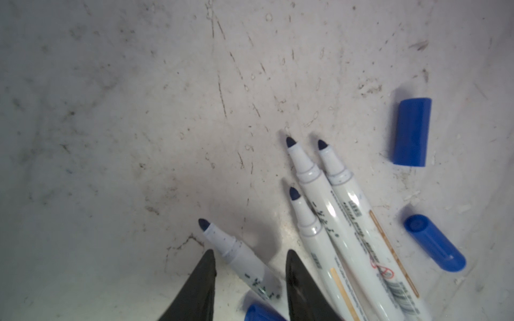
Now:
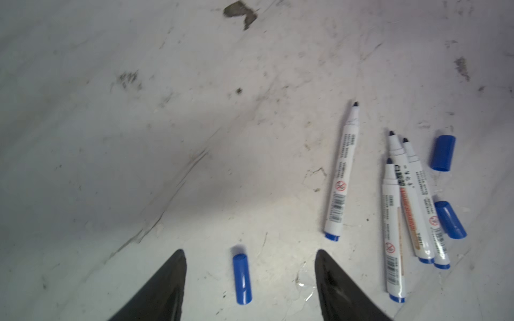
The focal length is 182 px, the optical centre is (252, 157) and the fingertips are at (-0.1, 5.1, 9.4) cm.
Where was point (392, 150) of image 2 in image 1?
[298, 173]
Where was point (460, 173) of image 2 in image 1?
[448, 151]
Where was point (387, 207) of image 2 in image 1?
[315, 270]
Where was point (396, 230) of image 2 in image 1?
[341, 300]
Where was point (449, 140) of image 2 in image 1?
[419, 110]
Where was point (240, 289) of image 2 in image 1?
out of view
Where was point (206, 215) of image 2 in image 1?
out of view
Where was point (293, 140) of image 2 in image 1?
[122, 208]
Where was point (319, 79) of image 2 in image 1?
[136, 71]
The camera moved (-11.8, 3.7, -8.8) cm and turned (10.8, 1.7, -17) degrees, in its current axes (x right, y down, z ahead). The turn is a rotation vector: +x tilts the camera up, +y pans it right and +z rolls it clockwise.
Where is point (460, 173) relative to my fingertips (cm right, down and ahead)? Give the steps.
Match in image 1: (448, 151)
Lens distortion: small
With the camera's turn undone = (448, 151) rotated by (-10.8, -1.7, 17) degrees = (433, 243)
Shift in y = 243 - 173 = 70 px
Pixels from centre = 243 - 157 = 86 px
Depth = (focal length × move down - pixels from centre × move ahead) / shift = (182 × 3.7 - 86 × (-8.8)) / 70 = (673.4 - (-756.8)) / 70 = 1430.2 / 70 = 20.4 cm
Right of the camera ≈ 23.4 cm
Down from the camera ≈ 1.6 cm
From the fingertips = (right, down, depth) - fingertips = (23.4, 1.6, 20.4) - (-0.1, 5.1, 9.4) = (23.5, -3.5, 11.0) cm
Between the fingers? no
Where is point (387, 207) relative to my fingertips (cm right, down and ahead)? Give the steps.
Match in image 1: (315, 270)
Lens distortion: small
With the camera's turn undone = (315, 270) rotated by (-10.8, -1.7, 17) degrees = (272, 339)
Shift in y = 339 - 207 = 132 px
Pixels from centre = 339 - 157 = 182 px
Depth = (focal length × move down - pixels from centre × move ahead) / shift = (182 × 3.7 - 182 × (-8.8)) / 132 = (673.4 - (-1601.6)) / 132 = 2275 / 132 = 17.2 cm
Right of the camera ≈ 12.8 cm
Down from the camera ≈ 4.4 cm
From the fingertips = (right, down, depth) - fingertips = (12.8, 4.4, 17.2) - (-0.1, 5.1, 9.4) = (12.9, -0.7, 7.8) cm
Between the fingers? no
